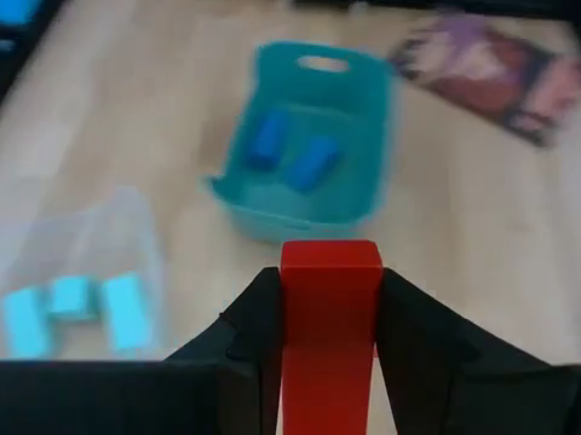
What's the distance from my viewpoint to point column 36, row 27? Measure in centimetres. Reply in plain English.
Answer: About 51.3 centimetres from the camera.
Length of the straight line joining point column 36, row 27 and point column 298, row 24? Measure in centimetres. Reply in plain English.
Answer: It comes to 34.5 centimetres.
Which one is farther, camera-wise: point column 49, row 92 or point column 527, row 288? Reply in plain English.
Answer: Point column 49, row 92 is farther.
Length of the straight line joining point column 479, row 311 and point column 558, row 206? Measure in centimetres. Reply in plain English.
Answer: About 15.8 centimetres.
